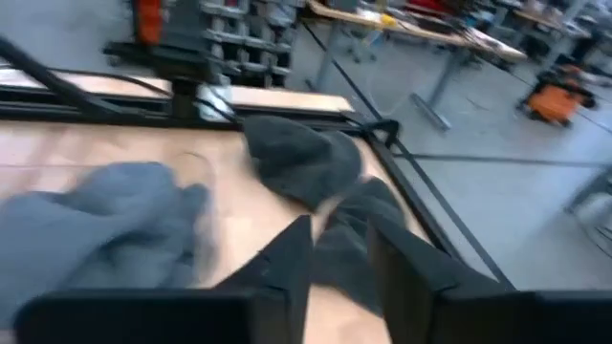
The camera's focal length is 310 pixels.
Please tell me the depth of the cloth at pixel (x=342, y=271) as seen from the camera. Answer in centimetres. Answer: 35.9 cm
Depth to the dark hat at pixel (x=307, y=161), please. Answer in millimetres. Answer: 486 mm
